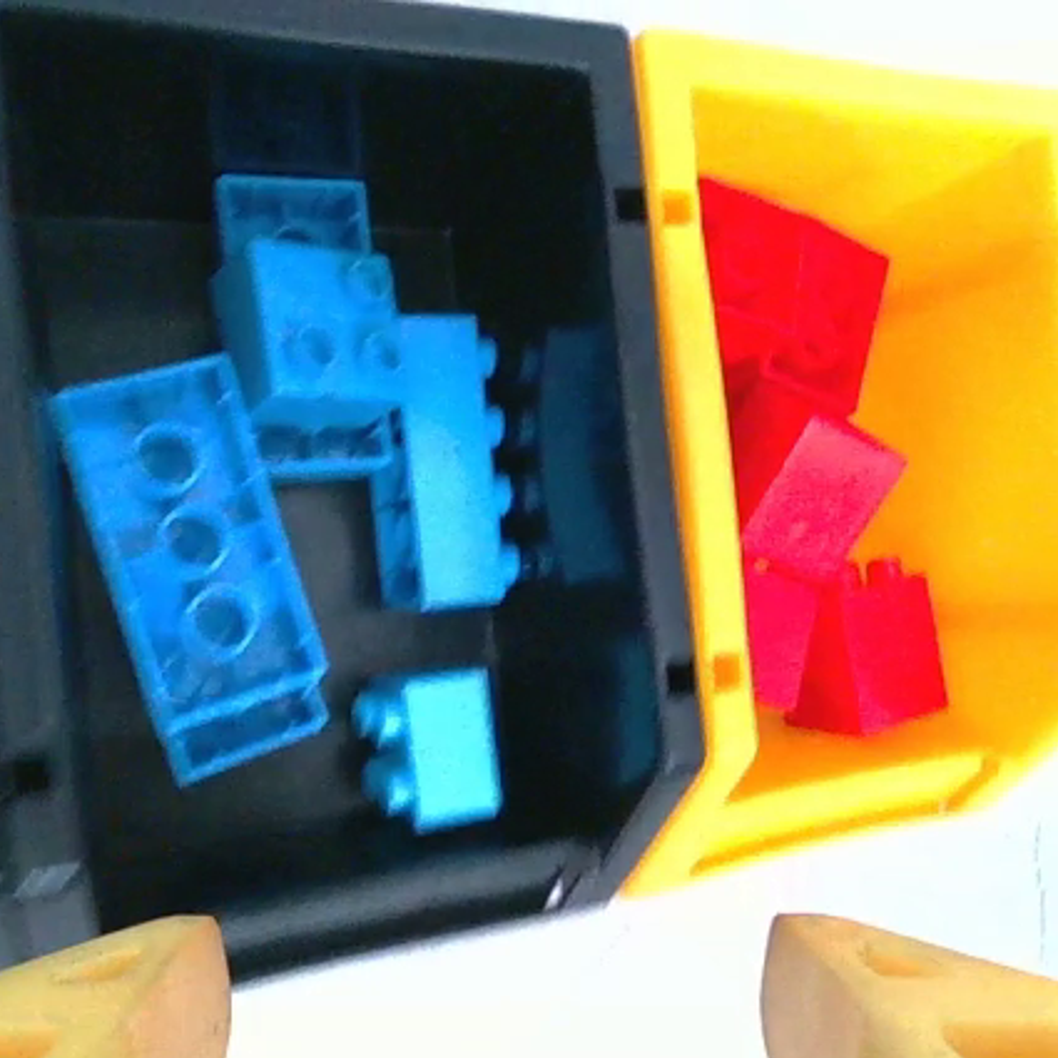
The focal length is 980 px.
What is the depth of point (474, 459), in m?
0.216
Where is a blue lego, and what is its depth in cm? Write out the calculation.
Position in the image: (431, 772)
Opposite edges: (418, 676), (436, 829)
Apparent span = sqrt((436 - 418)^2 + (829 - 676)^2) = 154 px
True span ≈ 3.3 cm
Depth = focal length * true span / apparent span = 980 * 3.3 / 154 = 21.0 cm
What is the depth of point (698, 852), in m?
0.218
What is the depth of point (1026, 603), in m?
0.244
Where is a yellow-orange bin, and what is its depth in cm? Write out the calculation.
Position in the image: (957, 175)
Opposite edges: (879, 823), (888, 71)
Apparent span = sqrt((888 - 879)^2 + (823 - 71)^2) = 752 px
True span ≈ 17.8 cm
Depth = focal length * true span / apparent span = 980 * 17.8 / 752 = 23.2 cm
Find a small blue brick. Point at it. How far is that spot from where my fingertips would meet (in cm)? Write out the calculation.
Where the fingertips would meet: at (494, 970), depth ≈ 9.3 cm
Small blue brick: at (309, 322), depth ≈ 19.2 cm
Ahead = object depth - fingertip depth = 19.2 - 9.3 = 9.9 cm
Right of the fingertips ≈ -3.5 cm
Down from the fingertips ≈ -9.0 cm
Distance = sqrt(ahead^2 + right^2 + down^2) = sqrt(9.9^2 + (-3.5)^2 + (-9.0)^2) = 13.8 cm
